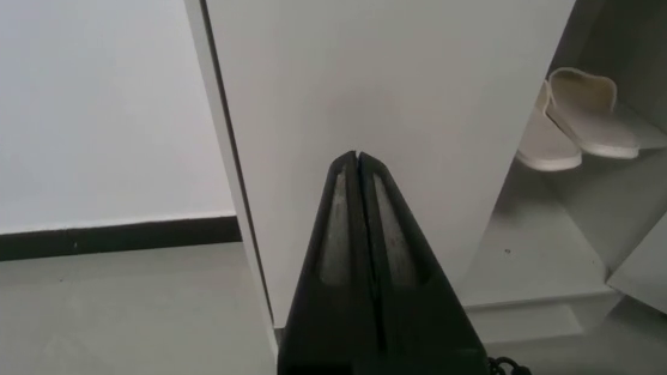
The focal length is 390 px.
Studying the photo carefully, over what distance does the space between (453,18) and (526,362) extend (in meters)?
0.615

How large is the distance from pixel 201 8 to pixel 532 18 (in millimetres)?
224

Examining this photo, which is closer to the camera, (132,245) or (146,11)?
(146,11)

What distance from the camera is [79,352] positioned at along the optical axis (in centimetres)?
67.4

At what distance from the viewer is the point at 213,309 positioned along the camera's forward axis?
72.5 cm

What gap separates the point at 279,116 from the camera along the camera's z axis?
0.984 feet

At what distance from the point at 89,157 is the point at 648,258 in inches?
33.58

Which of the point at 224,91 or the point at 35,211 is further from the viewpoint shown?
the point at 35,211

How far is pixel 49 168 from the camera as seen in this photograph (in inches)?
26.29

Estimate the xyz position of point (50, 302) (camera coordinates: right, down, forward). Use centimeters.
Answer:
(-53.8, 21.9, 73.9)

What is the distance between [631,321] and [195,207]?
2.719 feet

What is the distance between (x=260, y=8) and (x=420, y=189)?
21.8 centimetres

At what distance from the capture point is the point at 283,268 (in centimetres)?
43.1

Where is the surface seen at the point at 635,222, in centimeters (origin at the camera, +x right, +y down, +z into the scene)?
(41.4, 4.8, 54.7)

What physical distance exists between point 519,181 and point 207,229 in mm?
607

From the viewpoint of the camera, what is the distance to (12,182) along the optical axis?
0.682 m

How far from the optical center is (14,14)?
0.504 meters

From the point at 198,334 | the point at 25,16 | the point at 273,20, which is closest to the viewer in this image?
the point at 273,20

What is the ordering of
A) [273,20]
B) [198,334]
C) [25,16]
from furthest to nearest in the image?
1. [198,334]
2. [25,16]
3. [273,20]

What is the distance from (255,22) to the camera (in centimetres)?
25.0

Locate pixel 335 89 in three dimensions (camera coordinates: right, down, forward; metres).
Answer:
(0.002, -0.073, 0.292)

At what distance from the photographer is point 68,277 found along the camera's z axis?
0.774m

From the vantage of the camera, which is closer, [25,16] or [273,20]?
[273,20]
